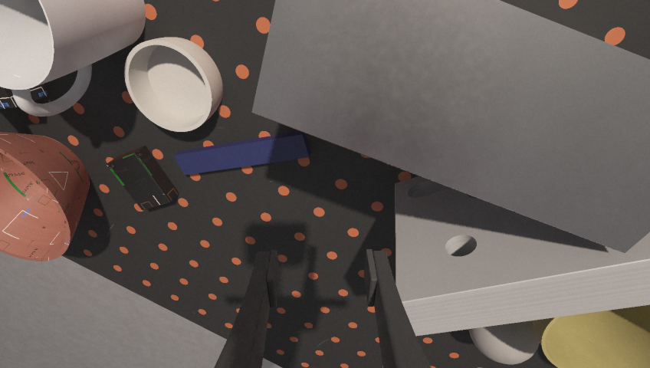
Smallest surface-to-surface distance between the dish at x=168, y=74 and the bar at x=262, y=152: 2.7 cm
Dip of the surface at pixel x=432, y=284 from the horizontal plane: 90°
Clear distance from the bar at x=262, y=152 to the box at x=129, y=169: 2.8 cm
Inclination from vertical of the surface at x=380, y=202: 90°
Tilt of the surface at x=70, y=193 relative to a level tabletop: 64°
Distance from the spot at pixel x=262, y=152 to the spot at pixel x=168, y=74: 10.7 cm
